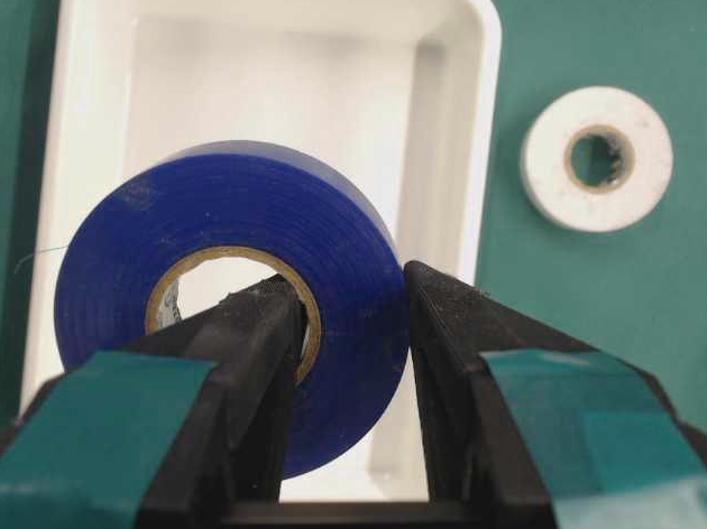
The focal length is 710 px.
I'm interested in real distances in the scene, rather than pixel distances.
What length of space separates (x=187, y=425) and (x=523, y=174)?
0.335 meters

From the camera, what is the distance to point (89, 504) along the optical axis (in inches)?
2.77

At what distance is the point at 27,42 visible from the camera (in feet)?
1.330

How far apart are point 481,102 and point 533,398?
0.290 meters

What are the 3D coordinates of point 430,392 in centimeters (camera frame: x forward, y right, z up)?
(13.1, 1.4, -2.4)

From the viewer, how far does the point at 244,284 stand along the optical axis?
0.390 meters

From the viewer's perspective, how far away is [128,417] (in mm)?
86

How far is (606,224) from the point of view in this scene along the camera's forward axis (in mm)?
382

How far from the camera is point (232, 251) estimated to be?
146 mm

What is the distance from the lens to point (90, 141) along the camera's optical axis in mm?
390

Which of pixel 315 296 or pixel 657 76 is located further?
pixel 657 76

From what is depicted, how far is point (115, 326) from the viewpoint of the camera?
0.490 ft

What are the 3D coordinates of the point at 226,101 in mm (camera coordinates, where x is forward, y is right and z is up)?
(403, -72, 93)

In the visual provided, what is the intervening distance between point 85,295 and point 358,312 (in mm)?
57

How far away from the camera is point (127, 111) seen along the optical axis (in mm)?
404

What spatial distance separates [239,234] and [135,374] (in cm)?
5.3

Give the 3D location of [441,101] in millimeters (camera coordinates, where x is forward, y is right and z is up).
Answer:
(398, 49, 91)

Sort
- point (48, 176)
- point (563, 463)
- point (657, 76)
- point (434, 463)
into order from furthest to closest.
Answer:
point (657, 76) → point (48, 176) → point (434, 463) → point (563, 463)

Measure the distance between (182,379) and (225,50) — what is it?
0.340m

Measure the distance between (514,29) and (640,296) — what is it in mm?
165

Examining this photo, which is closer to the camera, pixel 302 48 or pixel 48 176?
pixel 48 176

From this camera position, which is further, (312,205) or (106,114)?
(106,114)

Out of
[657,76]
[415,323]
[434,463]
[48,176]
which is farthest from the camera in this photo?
[657,76]
